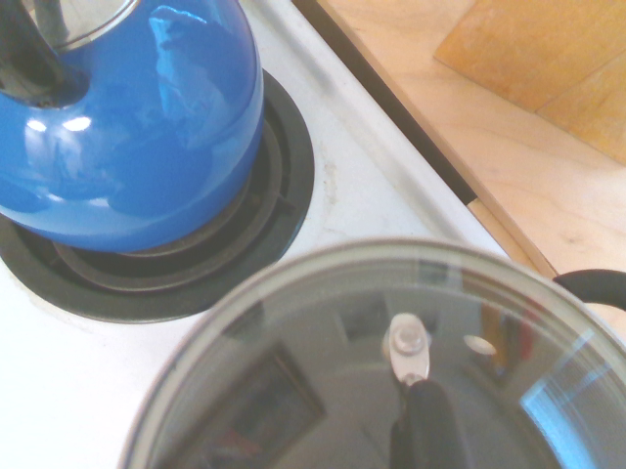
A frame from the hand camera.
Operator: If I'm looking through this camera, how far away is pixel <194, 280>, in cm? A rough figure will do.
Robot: Roughly 31 centimetres from the viewpoint.
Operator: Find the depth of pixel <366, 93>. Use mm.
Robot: 367 millimetres.
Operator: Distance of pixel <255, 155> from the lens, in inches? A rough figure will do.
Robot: Roughly 13 inches.
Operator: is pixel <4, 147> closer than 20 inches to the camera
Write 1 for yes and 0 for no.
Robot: 1
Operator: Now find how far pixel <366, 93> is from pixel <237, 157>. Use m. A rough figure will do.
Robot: Approximately 0.12 metres.
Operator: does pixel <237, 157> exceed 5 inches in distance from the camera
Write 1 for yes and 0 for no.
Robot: 1
